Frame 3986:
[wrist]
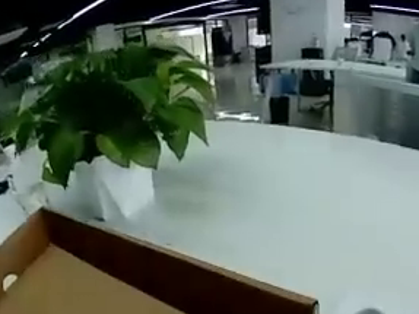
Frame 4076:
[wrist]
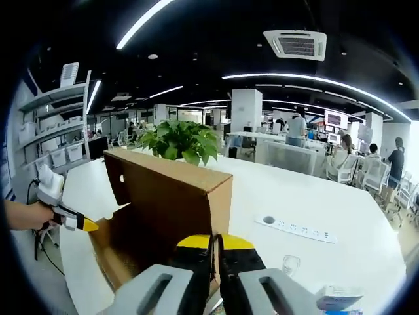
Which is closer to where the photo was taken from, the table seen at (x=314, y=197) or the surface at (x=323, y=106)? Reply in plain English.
In the comparison between the table seen at (x=314, y=197) and the surface at (x=323, y=106), the closer to the camera is the table seen at (x=314, y=197).
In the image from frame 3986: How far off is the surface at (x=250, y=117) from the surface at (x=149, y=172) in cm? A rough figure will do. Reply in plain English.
The Euclidean distance from the surface at (x=149, y=172) to the surface at (x=250, y=117) measures 393 centimeters.
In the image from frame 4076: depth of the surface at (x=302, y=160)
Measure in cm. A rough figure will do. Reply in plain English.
The distance between the camera and the surface at (x=302, y=160) comes out to 87 centimeters.
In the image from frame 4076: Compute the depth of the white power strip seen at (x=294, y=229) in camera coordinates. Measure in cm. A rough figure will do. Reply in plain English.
Relative to the camera, the white power strip seen at (x=294, y=229) sits at a depth of 35 centimeters.
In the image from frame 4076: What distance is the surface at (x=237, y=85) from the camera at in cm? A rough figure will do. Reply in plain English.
The surface at (x=237, y=85) lies at roughly 471 centimeters from the camera.
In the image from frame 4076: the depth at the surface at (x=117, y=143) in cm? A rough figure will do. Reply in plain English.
The surface at (x=117, y=143) sits 410 centimeters from the camera.
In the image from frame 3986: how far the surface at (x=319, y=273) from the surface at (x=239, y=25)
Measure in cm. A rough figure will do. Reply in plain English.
Measured in 3D, the distance from the surface at (x=319, y=273) to the surface at (x=239, y=25) is 609 centimeters.
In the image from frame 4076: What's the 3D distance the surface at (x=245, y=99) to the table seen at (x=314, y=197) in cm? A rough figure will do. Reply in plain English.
The direct distance between the surface at (x=245, y=99) and the table seen at (x=314, y=197) works out to 527 centimeters.
